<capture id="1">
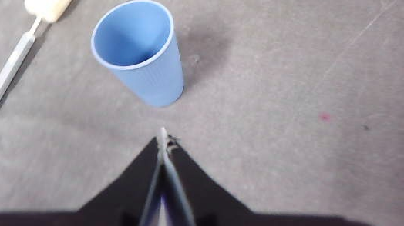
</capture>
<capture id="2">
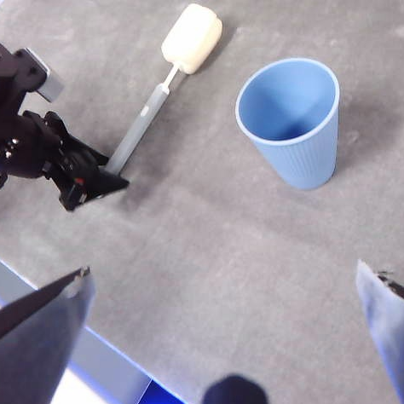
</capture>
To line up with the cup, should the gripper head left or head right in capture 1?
left
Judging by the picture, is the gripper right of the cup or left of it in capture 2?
left
